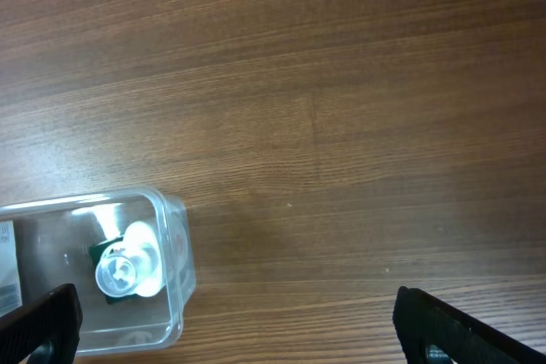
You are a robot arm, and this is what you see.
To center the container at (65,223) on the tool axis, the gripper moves 209 millimetres left and 130 millimetres down.
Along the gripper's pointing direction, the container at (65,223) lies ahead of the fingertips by 247 millimetres.
